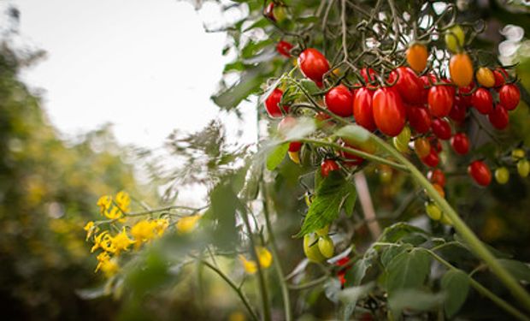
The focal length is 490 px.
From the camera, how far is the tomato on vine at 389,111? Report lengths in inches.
15.2 inches
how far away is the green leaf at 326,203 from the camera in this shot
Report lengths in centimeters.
42.0 centimeters
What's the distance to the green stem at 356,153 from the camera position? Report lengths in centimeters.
37.7 centimeters
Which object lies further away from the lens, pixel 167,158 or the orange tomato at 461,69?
pixel 167,158
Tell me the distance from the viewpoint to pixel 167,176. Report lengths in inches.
19.3 inches
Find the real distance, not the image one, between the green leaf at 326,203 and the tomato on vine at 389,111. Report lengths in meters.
0.094 meters
